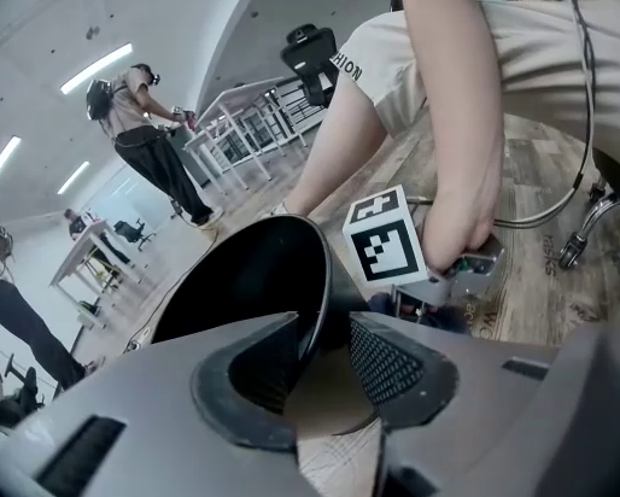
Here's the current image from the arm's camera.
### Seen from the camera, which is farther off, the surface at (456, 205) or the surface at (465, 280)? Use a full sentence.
Of the surface at (456, 205) and the surface at (465, 280), the one with the larger depth is the surface at (465, 280).

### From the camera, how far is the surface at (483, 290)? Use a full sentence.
Relative to the camera, the surface at (483, 290) sits at a depth of 14.5 centimetres.

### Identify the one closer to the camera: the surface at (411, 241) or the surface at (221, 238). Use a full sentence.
Weighing the surface at (411, 241) against the surface at (221, 238) for camera distance, the nearer is the surface at (411, 241).

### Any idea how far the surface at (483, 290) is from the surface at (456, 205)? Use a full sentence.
Measured in 3D, the distance from the surface at (483, 290) to the surface at (456, 205) is 10.2 centimetres.

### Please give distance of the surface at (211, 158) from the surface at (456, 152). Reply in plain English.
Straight-line distance, the surface at (211, 158) to the surface at (456, 152): 543.5 centimetres.

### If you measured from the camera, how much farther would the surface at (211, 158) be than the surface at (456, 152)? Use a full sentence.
The depth of the surface at (211, 158) minus the depth of the surface at (456, 152) comes out to 409.4 centimetres.

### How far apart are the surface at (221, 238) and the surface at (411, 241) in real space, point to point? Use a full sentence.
The straight-line distance between the surface at (221, 238) and the surface at (411, 241) is 113.9 centimetres.

